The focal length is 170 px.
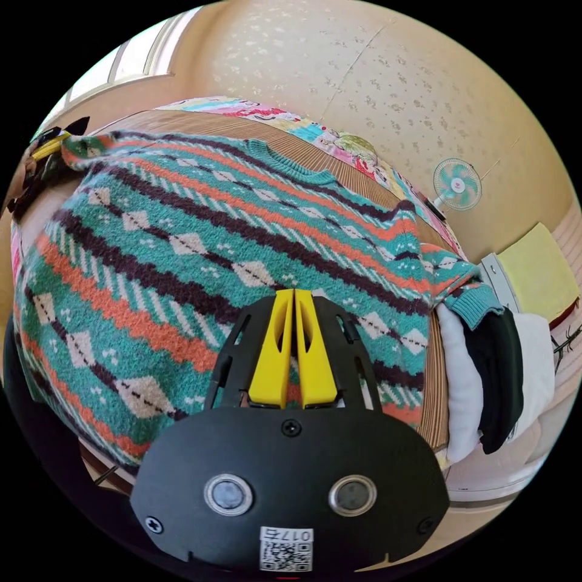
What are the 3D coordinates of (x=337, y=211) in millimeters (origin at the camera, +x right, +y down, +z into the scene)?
(80, -147, 266)

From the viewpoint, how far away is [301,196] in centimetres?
25.4

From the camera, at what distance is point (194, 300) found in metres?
0.121

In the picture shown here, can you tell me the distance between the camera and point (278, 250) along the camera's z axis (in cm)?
17.9

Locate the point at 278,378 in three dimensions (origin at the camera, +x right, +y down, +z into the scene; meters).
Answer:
(-0.005, 0.033, 0.066)

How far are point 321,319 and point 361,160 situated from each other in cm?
100.2

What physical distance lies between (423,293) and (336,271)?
0.484 ft

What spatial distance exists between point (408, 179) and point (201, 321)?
64.41 inches

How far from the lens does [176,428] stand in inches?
1.53

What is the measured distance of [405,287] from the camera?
227mm

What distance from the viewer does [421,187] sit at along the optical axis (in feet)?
3.199

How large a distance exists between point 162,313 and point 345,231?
25.4cm

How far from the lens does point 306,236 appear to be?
20.5 cm

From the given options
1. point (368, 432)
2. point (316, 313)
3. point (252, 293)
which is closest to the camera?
point (368, 432)

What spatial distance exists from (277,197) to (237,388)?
0.812ft

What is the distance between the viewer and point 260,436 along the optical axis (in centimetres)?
4.1

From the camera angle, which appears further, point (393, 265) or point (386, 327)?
point (393, 265)

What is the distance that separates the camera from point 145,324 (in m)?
0.097

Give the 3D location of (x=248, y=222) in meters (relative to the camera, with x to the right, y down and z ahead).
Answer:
(-0.050, -0.087, 0.182)

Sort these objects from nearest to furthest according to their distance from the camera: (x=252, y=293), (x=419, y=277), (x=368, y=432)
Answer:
1. (x=368, y=432)
2. (x=252, y=293)
3. (x=419, y=277)

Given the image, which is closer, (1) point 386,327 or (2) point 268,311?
(2) point 268,311

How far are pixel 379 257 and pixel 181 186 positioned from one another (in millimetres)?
301

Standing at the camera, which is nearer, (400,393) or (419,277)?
(400,393)
